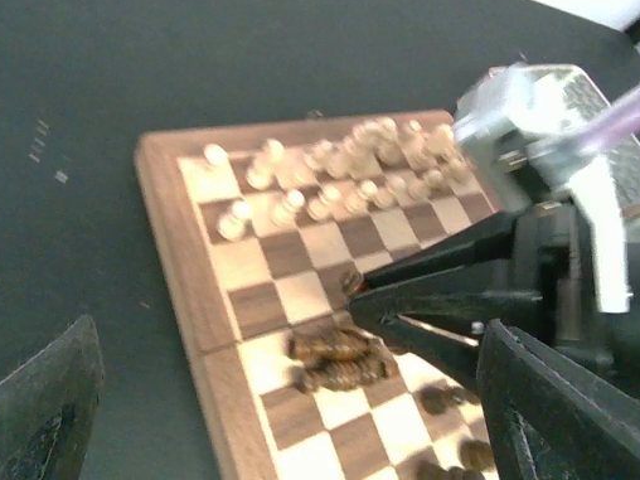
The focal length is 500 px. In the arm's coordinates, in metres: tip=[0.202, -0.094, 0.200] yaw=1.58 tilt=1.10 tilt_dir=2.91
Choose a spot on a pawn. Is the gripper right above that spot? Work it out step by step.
Pawn: at (232, 224)
Where the gripper would land: (126, 448)
Gap right in the image ≈ 0.033 m
Gap up in the image ≈ 0.118 m
Image right, in the arm's axes = (cos(yaw), sin(yaw)) = (cos(1.58), sin(1.58)) = (-0.009, 1.000)
Image up, in the arm's axes = (-sin(yaw), cos(yaw)) = (-1.000, -0.009)
Move = gap right · image right + gap up · image up = 0.033 · (-0.009, 1.000) + 0.118 · (-1.000, -0.009) = (-0.118, 0.032) m
New position = tip + move = (0.202, -0.094) + (-0.118, 0.032) = (0.084, -0.062) m
Distance to move = √((-0.118)² + 0.032²) = 0.122 m
Lined up (within 0.02 m)? 0.122 ≥ 0.02, so no
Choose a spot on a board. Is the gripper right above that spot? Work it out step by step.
Board: at (243, 294)
Where the gripper would land: (126, 448)
Gap right in the image ≈ 0.048 m
Gap up in the image ≈ 0.081 m
Image right, in the arm's axes = (cos(yaw), sin(yaw)) = (cos(1.58), sin(1.58)) = (-0.009, 1.000)
Image up, in the arm's axes = (-sin(yaw), cos(yaw)) = (-1.000, -0.009)
Move = gap right · image right + gap up · image up = 0.048 · (-0.009, 1.000) + 0.081 · (-1.000, -0.009) = (-0.081, 0.047) m
New position = tip + move = (0.202, -0.094) + (-0.081, 0.047) = (0.121, -0.047) m
Distance to move = √((-0.081)² + 0.047²) = 0.094 m
Lined up (within 0.02 m)? 0.094 ≥ 0.02, so no
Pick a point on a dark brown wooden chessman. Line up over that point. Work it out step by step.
Dark brown wooden chessman: at (436, 398)
Where the gripper would land: (126, 448)
Gap right in the image ≈ 0.166 m
Gap up in the image ≈ 0.031 m
Image right, in the arm's axes = (cos(yaw), sin(yaw)) = (cos(1.58), sin(1.58)) = (-0.009, 1.000)
Image up, in the arm's axes = (-sin(yaw), cos(yaw)) = (-1.000, -0.009)
Move = gap right · image right + gap up · image up = 0.166 · (-0.009, 1.000) + 0.031 · (-1.000, -0.009) = (-0.032, 0.166) m
New position = tip + move = (0.202, -0.094) + (-0.032, 0.166) = (0.170, 0.072) m
Distance to move = √((-0.032)² + 0.166²) = 0.169 m
Lined up before the move (within 0.02 m)? 0.169 ≥ 0.02, so no
